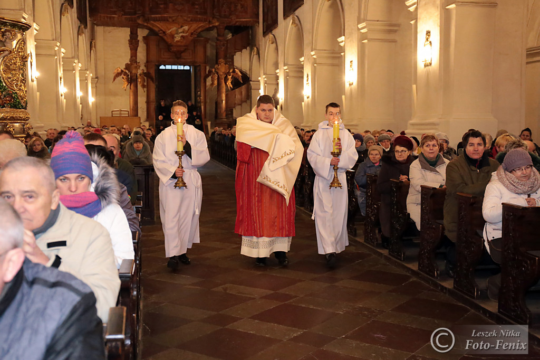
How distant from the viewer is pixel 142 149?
30.7 feet

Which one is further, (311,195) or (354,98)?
(354,98)

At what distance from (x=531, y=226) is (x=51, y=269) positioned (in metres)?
3.50

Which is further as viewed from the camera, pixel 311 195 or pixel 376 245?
pixel 311 195

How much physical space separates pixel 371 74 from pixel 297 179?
3942 millimetres

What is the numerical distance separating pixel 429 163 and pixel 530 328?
2.33 meters

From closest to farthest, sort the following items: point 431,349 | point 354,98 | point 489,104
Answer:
point 431,349, point 489,104, point 354,98

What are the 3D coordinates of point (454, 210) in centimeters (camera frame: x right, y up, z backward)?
(166, -28, -510)

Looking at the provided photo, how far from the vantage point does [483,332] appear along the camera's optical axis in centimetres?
408

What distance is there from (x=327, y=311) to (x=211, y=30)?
28.3 m

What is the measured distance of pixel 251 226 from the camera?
601 centimetres

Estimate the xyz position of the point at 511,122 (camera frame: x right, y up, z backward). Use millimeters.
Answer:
(4132, 989, -9703)

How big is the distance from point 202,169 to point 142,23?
10.8 m

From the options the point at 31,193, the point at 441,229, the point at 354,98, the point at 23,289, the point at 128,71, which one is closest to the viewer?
the point at 23,289

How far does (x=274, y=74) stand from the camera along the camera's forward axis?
969 inches

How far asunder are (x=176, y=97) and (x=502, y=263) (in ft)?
96.6

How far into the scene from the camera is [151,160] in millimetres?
9297

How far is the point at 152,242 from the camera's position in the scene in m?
7.50

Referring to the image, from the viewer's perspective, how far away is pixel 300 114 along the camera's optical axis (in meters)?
21.5

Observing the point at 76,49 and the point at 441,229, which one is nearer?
the point at 441,229

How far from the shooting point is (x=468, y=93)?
366 inches

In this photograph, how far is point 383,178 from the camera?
6512 millimetres

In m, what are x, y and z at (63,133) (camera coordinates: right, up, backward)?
(-3.49, 0.79, -9.57)
